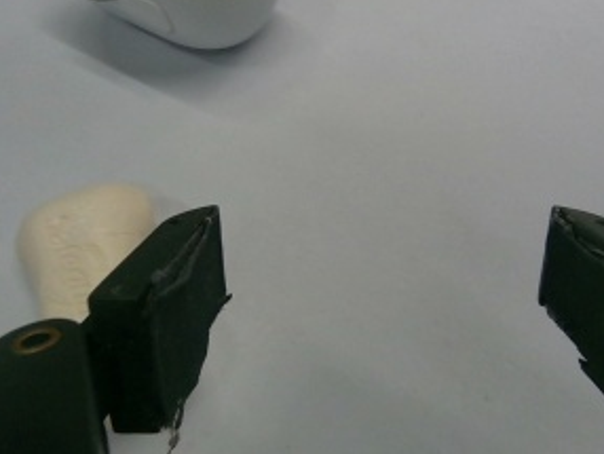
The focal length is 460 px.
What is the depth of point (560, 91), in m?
0.258
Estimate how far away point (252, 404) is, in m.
0.165
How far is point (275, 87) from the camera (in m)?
0.253
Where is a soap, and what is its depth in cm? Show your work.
Location: (81, 233)
Edges: (36, 293), (119, 184)
Span in the image = √((119 - 36)² + (293 - 184)²) = 137 px
Real span ≈ 5.0 cm
Depth = focal length × real span / span in the image = 460 × 5.0 / 137 = 16.8 cm
